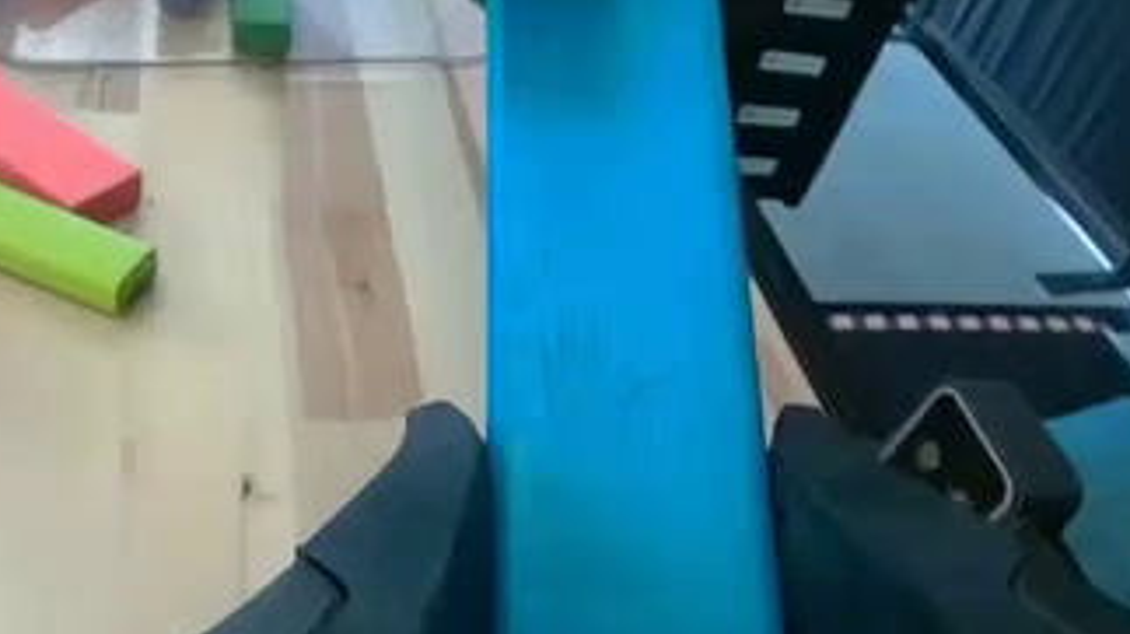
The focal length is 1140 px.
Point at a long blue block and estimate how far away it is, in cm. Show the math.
Position in the image: (638, 614)
Endpoints: (493, 358), (755, 356)
Size in the image = sqrt((755 - 493)^2 + (358 - 356)^2) = 262 px
True size ≈ 2.3 cm
Depth = focal length * true size / size in the image = 1140 * 2.3 / 262 = 10.0 cm
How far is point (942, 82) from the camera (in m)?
2.637
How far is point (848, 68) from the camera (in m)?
0.744
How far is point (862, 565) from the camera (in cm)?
7.6
